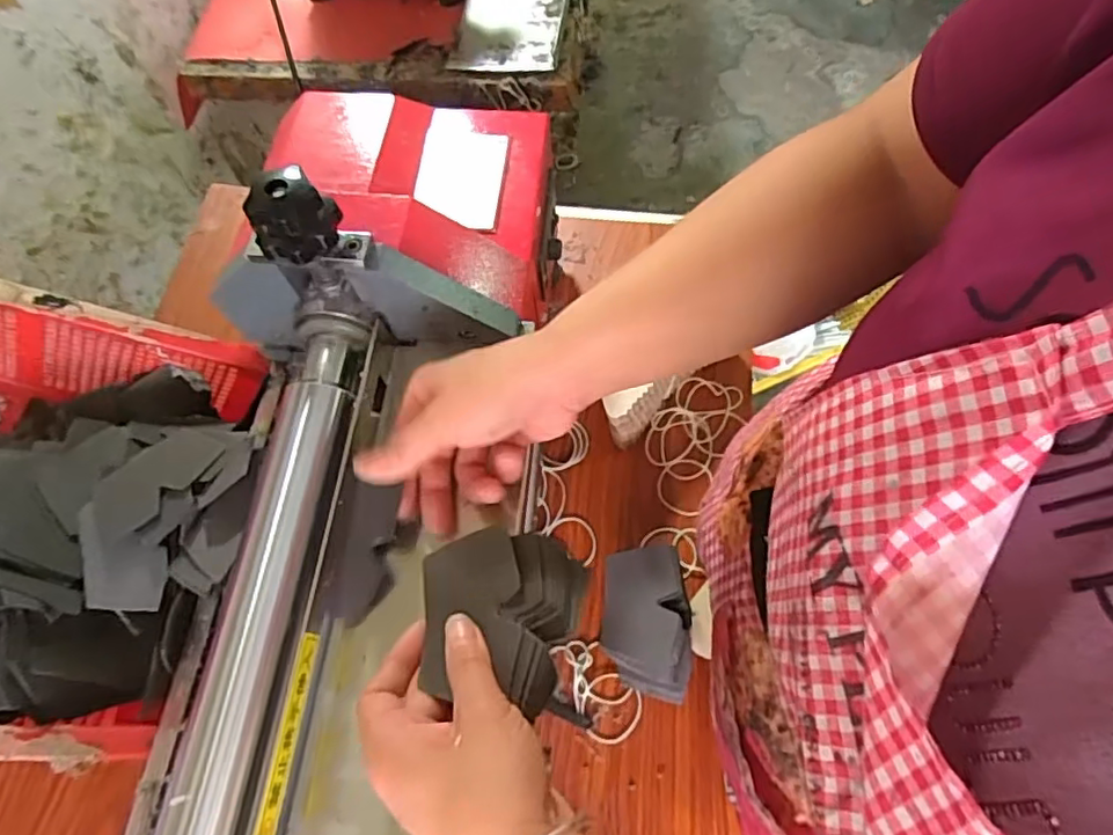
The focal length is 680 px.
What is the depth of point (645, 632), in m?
0.50
